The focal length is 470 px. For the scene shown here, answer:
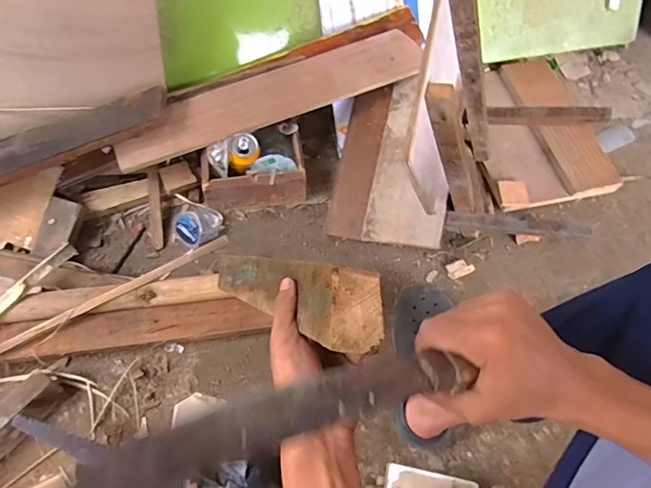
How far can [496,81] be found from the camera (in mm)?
1112

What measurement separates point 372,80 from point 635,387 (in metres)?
0.73

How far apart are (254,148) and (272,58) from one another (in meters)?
0.19

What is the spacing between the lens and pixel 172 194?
0.93 meters

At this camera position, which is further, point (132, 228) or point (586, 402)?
point (132, 228)

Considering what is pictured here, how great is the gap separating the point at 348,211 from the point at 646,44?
3.045 ft

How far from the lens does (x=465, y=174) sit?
72.5 centimetres

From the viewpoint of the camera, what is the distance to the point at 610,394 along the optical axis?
0.33 meters

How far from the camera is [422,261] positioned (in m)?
0.94

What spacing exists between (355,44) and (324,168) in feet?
0.84

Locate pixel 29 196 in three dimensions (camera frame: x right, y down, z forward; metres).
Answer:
(-0.559, -0.091, 0.848)

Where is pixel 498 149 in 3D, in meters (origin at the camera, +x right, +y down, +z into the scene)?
(0.382, -0.210, 1.057)

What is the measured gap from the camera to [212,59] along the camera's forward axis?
98.7cm

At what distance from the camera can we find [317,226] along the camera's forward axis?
95.5cm

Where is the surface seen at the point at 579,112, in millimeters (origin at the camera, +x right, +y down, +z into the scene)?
(434, -226, 826)

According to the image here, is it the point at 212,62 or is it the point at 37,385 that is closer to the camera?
the point at 37,385

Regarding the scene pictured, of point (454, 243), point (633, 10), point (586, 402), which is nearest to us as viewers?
point (586, 402)

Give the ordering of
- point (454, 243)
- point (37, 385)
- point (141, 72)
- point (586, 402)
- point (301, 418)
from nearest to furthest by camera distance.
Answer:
point (301, 418) < point (586, 402) < point (37, 385) < point (141, 72) < point (454, 243)

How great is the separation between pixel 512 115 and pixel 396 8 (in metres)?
0.33

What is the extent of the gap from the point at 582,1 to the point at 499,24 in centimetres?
19.3

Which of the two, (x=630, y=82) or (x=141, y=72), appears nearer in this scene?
(x=141, y=72)

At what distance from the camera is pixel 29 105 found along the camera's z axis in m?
0.84

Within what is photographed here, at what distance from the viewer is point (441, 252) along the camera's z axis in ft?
3.14
